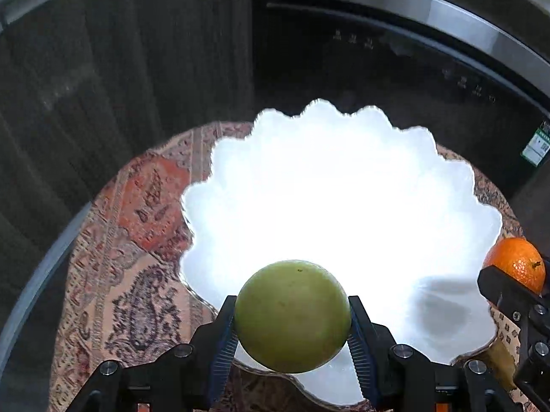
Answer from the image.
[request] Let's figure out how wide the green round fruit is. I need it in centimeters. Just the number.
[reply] 4.4
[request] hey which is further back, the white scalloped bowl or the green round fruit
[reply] white scalloped bowl
